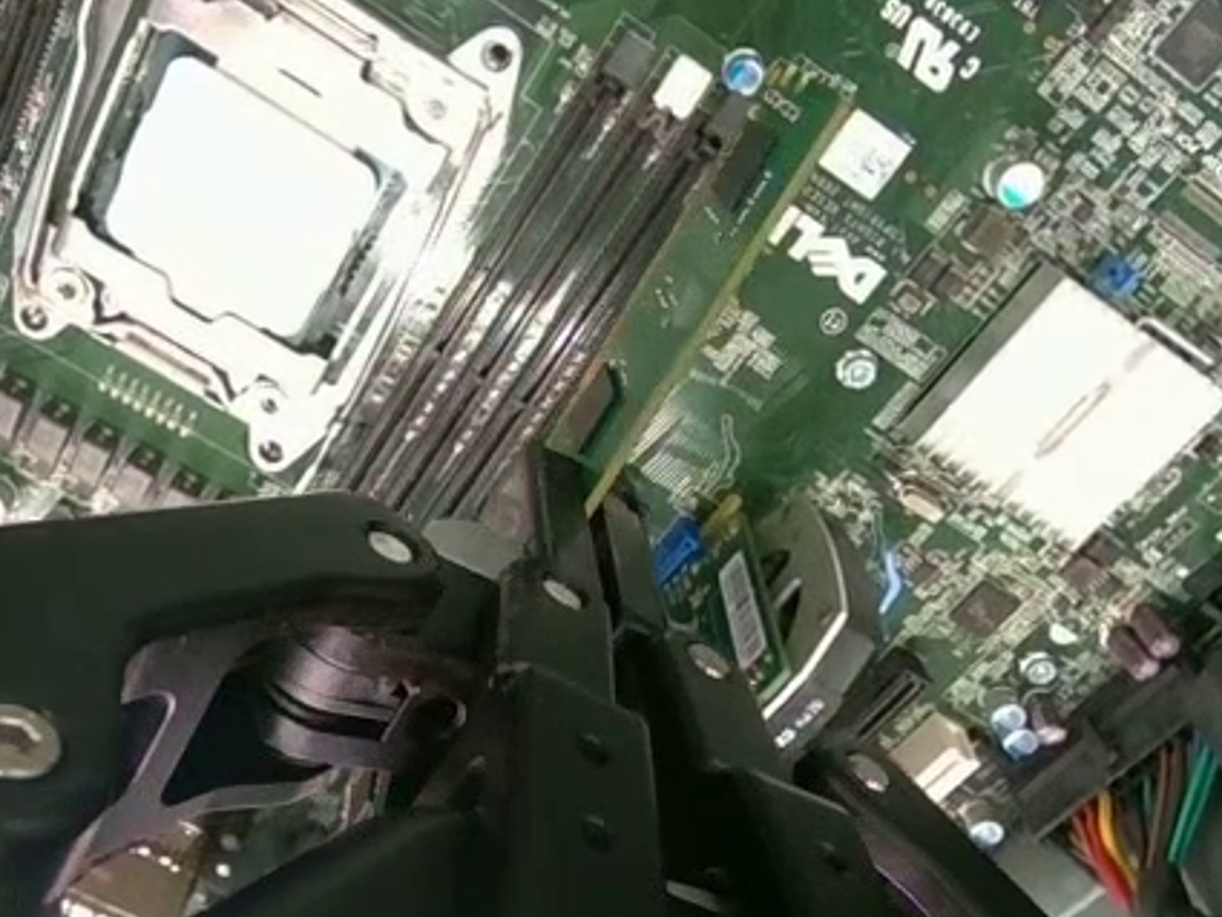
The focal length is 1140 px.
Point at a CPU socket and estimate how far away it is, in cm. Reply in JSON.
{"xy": [263, 165], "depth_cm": 21.2}
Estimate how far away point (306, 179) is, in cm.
21.2
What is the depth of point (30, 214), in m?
0.226
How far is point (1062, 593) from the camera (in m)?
0.253
